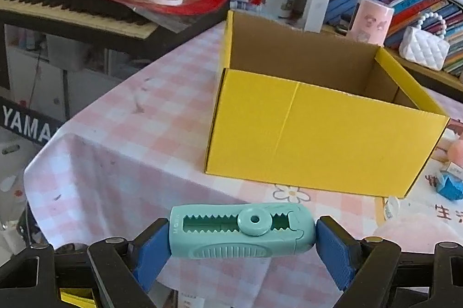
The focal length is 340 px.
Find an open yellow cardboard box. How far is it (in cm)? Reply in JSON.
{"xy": [319, 123], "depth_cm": 31.2}
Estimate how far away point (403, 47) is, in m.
0.77
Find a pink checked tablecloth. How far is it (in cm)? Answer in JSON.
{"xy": [135, 137], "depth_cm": 36.7}
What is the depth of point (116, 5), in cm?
61.7
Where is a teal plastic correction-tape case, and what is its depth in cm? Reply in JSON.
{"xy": [241, 231], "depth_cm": 13.0}
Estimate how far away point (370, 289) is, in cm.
7.1
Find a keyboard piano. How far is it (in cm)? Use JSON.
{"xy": [43, 8], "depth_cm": 64.5}
